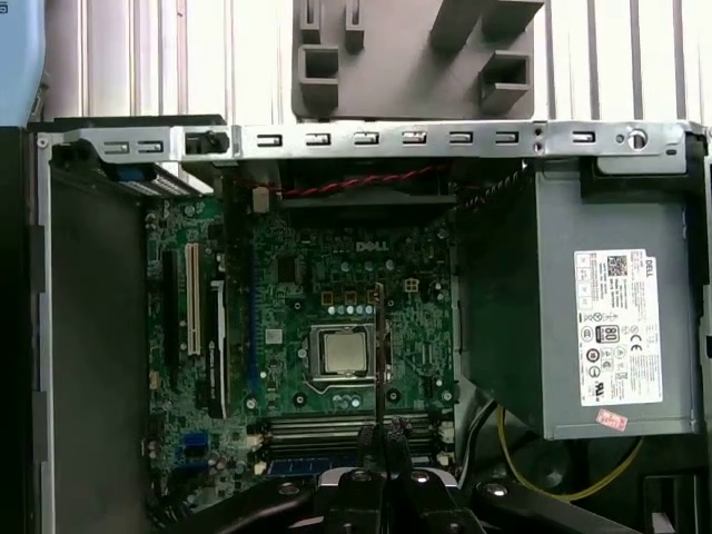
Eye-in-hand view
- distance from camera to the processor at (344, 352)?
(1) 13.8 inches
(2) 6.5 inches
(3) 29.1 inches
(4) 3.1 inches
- (1)
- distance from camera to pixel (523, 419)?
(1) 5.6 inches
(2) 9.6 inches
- (2)
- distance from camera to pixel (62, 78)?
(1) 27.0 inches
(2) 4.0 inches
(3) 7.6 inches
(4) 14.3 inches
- (4)
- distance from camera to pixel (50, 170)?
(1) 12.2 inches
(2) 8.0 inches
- (2)
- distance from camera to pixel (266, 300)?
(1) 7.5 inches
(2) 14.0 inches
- (2)
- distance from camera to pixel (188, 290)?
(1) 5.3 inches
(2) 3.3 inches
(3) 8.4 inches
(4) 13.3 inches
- (4)
